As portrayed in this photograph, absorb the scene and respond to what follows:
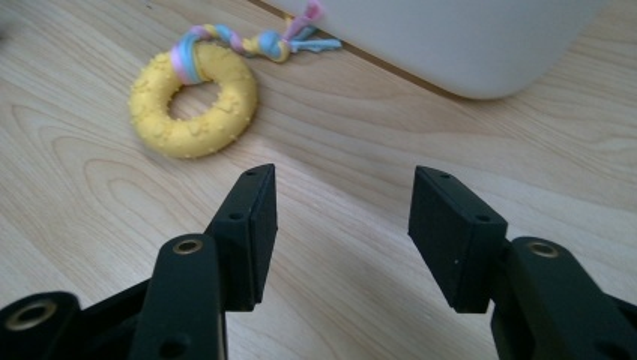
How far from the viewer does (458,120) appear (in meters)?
0.17

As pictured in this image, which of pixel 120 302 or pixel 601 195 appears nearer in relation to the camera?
pixel 120 302

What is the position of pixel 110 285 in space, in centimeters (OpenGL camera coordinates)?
(-9.7, -5.0, -15.2)

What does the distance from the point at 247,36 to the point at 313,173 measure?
0.11 m

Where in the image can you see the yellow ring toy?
(194, 102)

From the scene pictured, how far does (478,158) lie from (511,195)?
23mm

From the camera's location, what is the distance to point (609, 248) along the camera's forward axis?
138mm

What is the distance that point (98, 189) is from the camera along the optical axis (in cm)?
17.4

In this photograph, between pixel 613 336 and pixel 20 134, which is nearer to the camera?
pixel 613 336

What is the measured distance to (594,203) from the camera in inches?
5.74

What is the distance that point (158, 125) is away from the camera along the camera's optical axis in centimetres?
16.1

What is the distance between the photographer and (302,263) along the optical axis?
0.15 metres

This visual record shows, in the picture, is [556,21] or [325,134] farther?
[325,134]

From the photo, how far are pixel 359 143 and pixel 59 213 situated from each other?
0.16m

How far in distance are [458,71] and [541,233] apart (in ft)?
0.27

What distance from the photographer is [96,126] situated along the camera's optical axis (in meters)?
0.19

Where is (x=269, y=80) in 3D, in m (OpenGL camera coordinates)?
(-0.028, 0.059, -0.192)

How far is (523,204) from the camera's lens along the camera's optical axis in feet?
0.49
